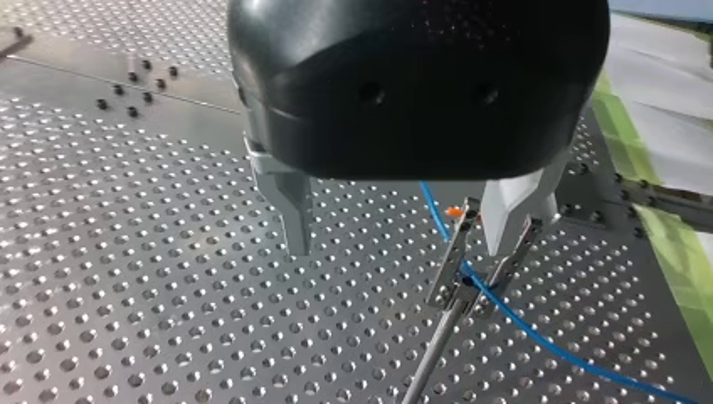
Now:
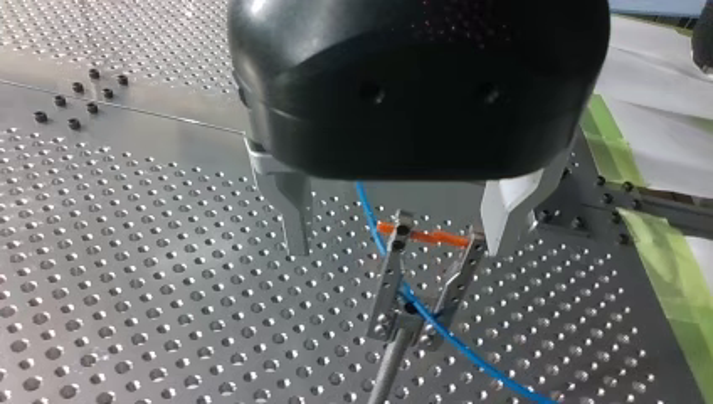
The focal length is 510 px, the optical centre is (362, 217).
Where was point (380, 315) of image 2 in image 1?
[442, 287]
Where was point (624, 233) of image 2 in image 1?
[639, 227]
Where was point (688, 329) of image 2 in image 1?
[696, 315]
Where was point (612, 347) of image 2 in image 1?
[627, 329]
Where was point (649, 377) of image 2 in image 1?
[661, 356]
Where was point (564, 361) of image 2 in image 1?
[584, 339]
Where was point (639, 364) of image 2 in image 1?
[651, 344]
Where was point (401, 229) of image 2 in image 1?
[469, 213]
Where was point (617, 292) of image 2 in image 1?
[632, 280]
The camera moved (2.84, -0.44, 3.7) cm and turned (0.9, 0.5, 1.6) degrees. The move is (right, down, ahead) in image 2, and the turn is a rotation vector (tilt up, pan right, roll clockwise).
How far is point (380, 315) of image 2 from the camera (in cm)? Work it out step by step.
Same point in image 1: (442, 287)
Lens distortion: small
With the camera's turn undone = (442, 287) rotated by (-0.9, -0.5, -1.6) degrees = (440, 293)
Parallax in x = 440 - 380 = 60 px
Pixels from centre = 440 - 362 = 78 px
Depth = (focal length × move right - pixels from centre × move ahead) / parallax = (510 × 2.84 - 78 × 3.7) / 60 = (1448.4 - 288.6) / 60 = 1159.8 / 60 = 19.3 cm
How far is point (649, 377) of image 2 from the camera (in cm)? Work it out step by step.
Same point in image 1: (661, 356)
Lens distortion: small
With the camera's turn undone = (661, 356) rotated by (-0.9, -0.5, -1.6) degrees = (660, 356)
Parallax in y = 356 - 377 = -21 px
Pixels from centre = 356 - 217 = 139 px
Depth = (focal length × move down - pixels from centre × move ahead) / parallax = (510 × (-0.44) - 139 × 3.7) / (-21) = (-224.4 - 514.3) / (-21) = -738.7 / (-21) = 35.2 cm
